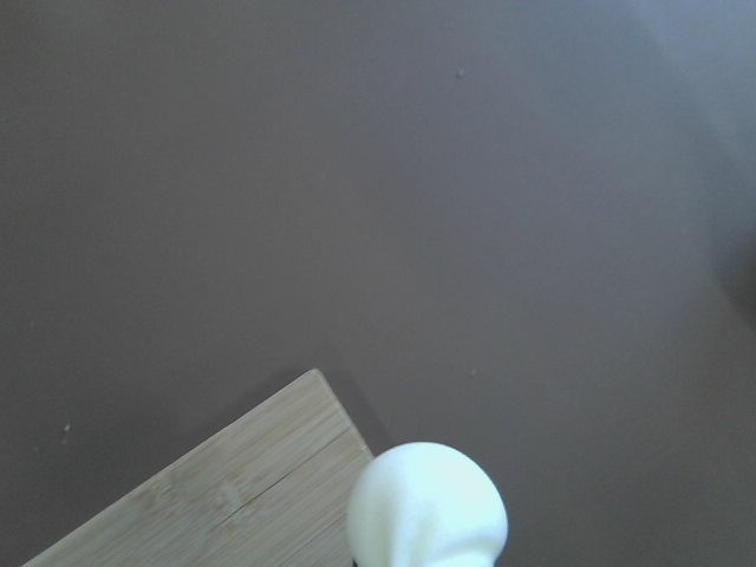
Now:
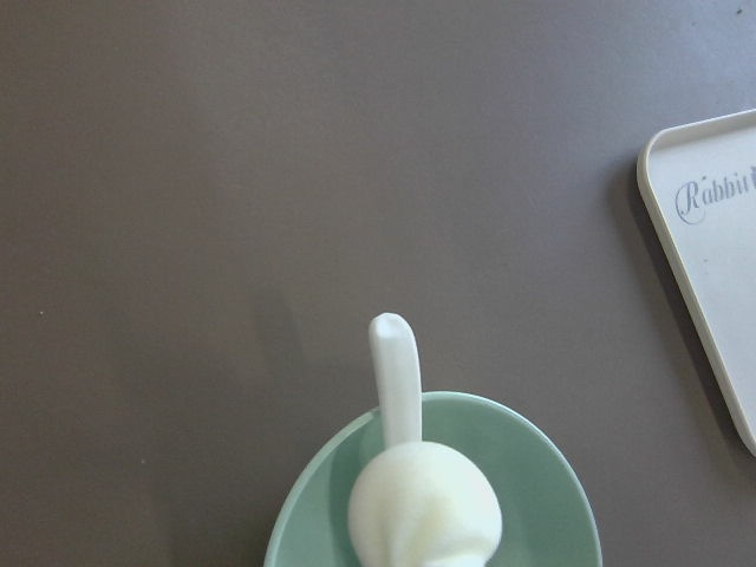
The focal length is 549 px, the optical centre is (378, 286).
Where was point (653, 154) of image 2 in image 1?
out of view
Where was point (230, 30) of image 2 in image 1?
out of view
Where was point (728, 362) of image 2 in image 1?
out of view
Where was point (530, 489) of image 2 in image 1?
out of view
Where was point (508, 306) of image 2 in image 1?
out of view
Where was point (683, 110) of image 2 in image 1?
out of view
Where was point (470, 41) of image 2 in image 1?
out of view
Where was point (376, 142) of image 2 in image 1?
out of view
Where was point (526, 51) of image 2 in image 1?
out of view
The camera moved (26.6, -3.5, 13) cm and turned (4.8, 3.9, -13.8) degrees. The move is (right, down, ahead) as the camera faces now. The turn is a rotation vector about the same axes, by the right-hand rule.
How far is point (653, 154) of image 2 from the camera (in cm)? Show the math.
Match in image 1: out of view, so can't triangulate
Depth by eye ≈ 35.2 cm
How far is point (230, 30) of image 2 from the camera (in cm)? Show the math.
Match in image 1: out of view, so can't triangulate
Depth by eye ≈ 28.3 cm
